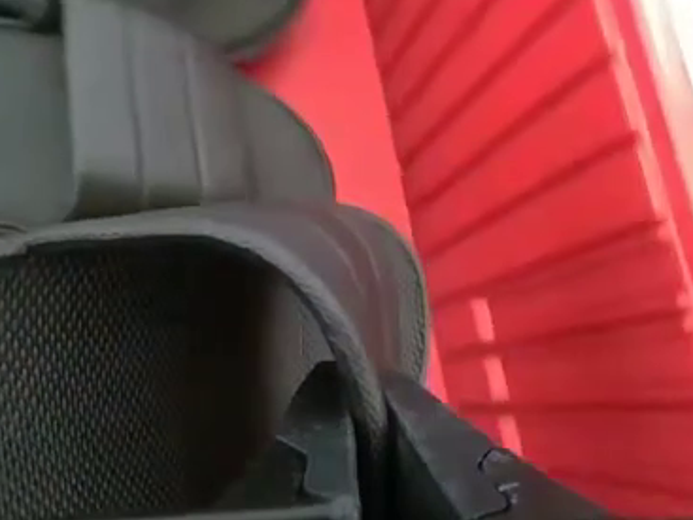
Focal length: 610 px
### What distance separates pixel 520,329 from the camera?
approximately 31.4 centimeters

### What distance separates pixel 316,91 from the camera?
approximately 40.7 centimeters

### What distance separates pixel 690,377 from the camera?
approximately 22.7 centimeters

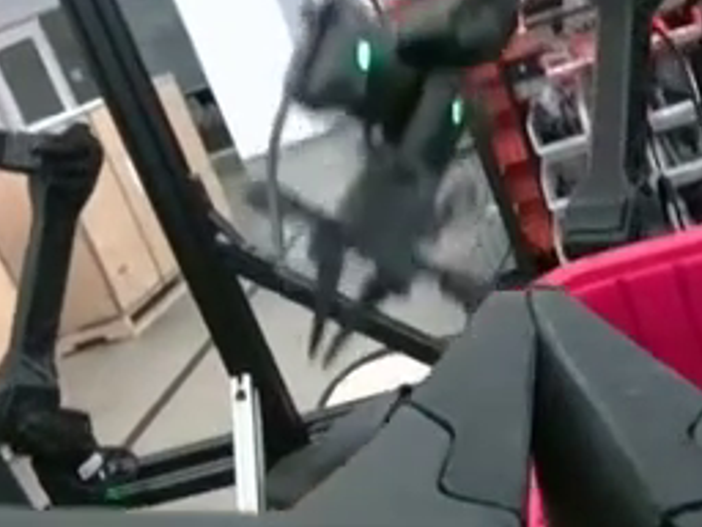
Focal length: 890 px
### What distance separates pixel 549,91 from the camera?
approximately 236.9 centimeters

### What distance separates pixel 187,377 from the camera?
approximately 365.4 centimeters

### What distance separates pixel 629,448 from the camera?
approximately 6.6 centimeters

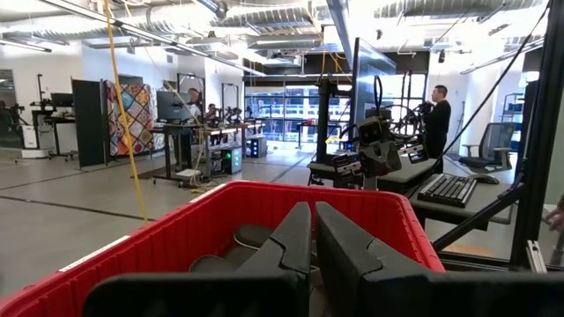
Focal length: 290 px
### What distance separates pixel 460,93 from the camera?
approximately 565.3 centimeters

### What distance separates pixel 425,189 from the camera?
approximately 114.8 centimeters

### What distance separates pixel 530,213 from the camera?
approximately 65.9 centimeters

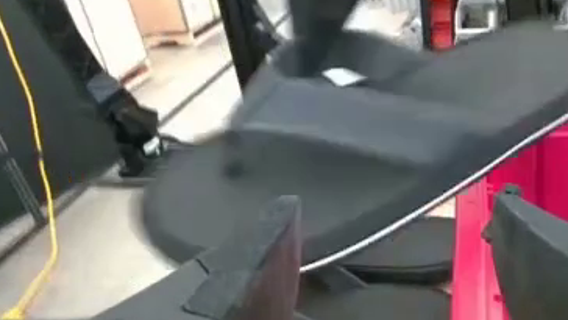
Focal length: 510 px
### What distance separates pixel 88,253 from the camera?
approximately 222.3 centimeters

### What distance separates pixel 236,278 from the camera?
approximately 6.9 centimeters

### What distance separates pixel 67,227 from the camera?
approximately 242.0 centimeters

